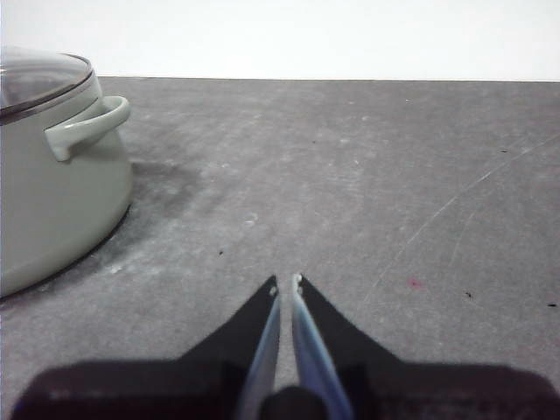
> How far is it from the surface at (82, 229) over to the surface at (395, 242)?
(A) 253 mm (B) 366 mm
(A) 253 mm
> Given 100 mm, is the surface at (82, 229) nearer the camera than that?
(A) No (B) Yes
(A) No
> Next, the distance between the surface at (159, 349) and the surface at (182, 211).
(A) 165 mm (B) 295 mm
(A) 165 mm
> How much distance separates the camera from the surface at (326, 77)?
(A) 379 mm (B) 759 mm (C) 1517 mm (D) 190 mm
(B) 759 mm
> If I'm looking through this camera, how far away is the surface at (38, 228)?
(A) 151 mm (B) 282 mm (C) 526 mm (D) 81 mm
(B) 282 mm
